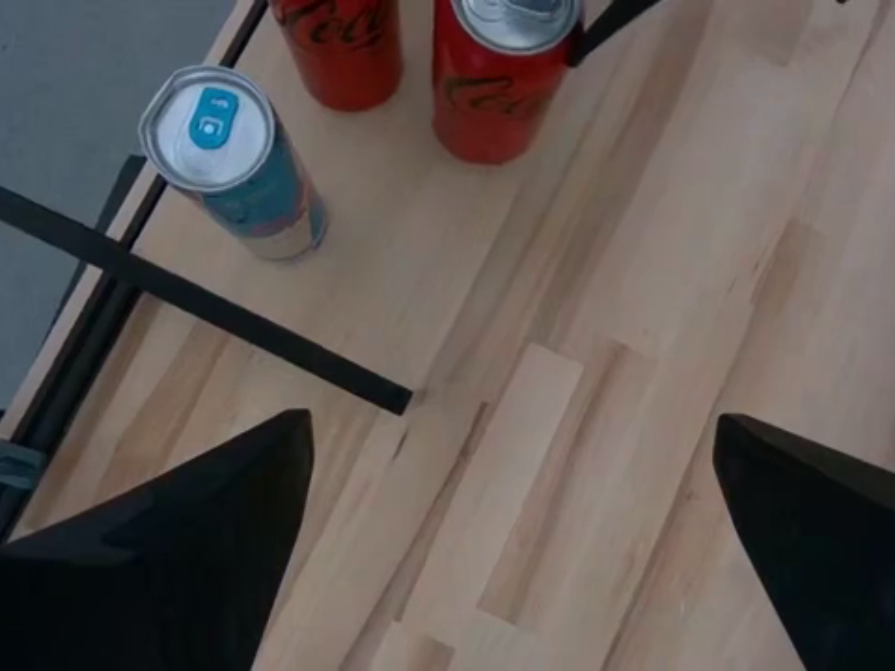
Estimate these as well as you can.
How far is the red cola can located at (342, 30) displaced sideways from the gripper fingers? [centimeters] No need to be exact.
8 cm left.

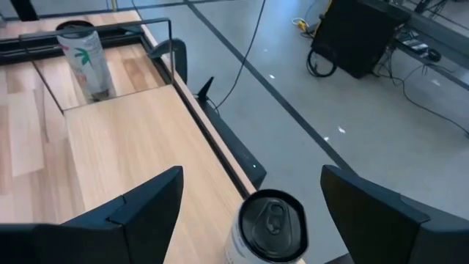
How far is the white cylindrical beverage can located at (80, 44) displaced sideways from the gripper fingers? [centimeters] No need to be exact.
25 cm left.

